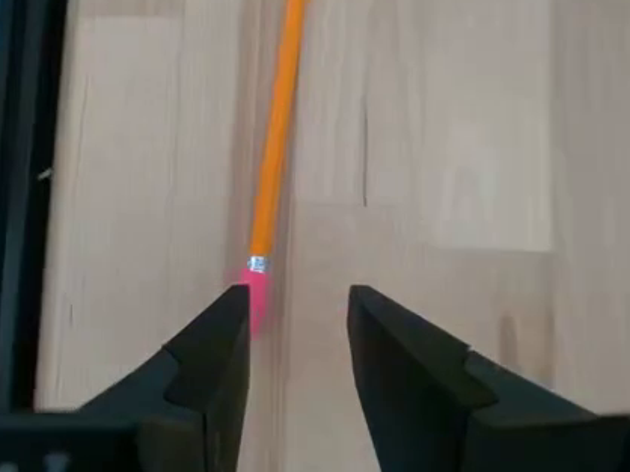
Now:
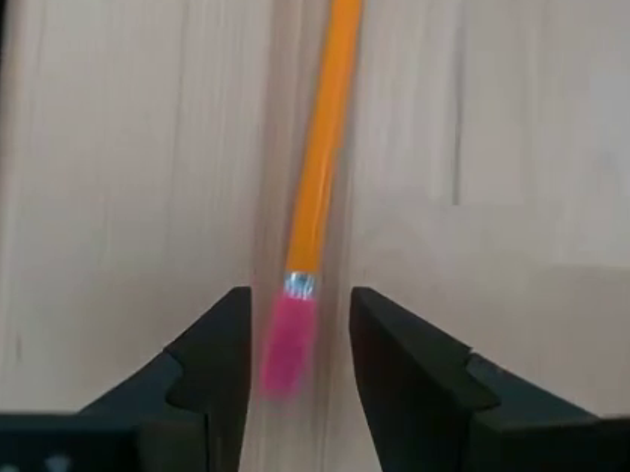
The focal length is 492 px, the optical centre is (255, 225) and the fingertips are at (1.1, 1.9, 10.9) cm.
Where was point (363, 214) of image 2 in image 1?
[302, 216]
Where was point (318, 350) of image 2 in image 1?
[272, 311]
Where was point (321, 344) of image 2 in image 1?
[274, 306]
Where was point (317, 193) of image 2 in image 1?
[269, 192]
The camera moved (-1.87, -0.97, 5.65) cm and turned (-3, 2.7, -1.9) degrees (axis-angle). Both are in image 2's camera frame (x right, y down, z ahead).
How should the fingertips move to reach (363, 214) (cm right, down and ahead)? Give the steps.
Same point in image 1: (302, 216)
Lens distortion: small
Without the rotation = (302, 216) rotated by (3, -2.7, 1.9) degrees = (279, 191)
Shift in x = 279 - 363 = -84 px
Pixels from centre = 279 - 255 = 24 px
Depth = (focal length * move right - pixels from centre * move ahead) / shift = (492 * (-1.87) - 24 * 5.65) / (-84) = (-920.04 - 135.6) / (-84) = -1055.64 / (-84) = 12.6 cm
Right of the camera = (x - centre x) * depth / focal length = (363 - 255) * 12.6 / 492 = 2.8 cm
Down from the camera = (y - centre y) * depth / focal length = (214 - 225) * 12.6 / 492 = -0.3 cm
Offset = (right, down, depth) - fingertips = (2.8, -0.3, 12.6) - (1.1, 1.9, 10.9) = (1.7, -2.2, 1.7) cm
If I closed now, would that point be between the fingertips? no
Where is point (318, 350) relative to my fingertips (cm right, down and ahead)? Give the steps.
Same point in image 1: (272, 311)
Lens distortion: small
Without the rotation = (272, 311) rotated by (3, -2.7, 1.9) degrees = (246, 285)
Shift in x = 246 - 318 = -72 px
Pixels from centre = 246 - 255 = -9 px
Depth = (focal length * move right - pixels from centre * move ahead) / shift = (492 * (-1.87) - (-9) * 5.65) / (-72) = (-920.04 - (-50.85)) / (-72) = -869.19 / (-72) = 12.1 cm
Right of the camera = (x - centre x) * depth / focal length = (318 - 255) * 12.1 / 492 = 1.5 cm
Down from the camera = (y - centre y) * depth / focal length = (350 - 225) * 12.1 / 492 = 3.1 cm
Offset = (right, down, depth) - fingertips = (1.5, 3.1, 12.1) - (1.1, 1.9, 10.9) = (0.4, 1.2, 1.2) cm
If I closed now, would that point be between the fingertips? maybe
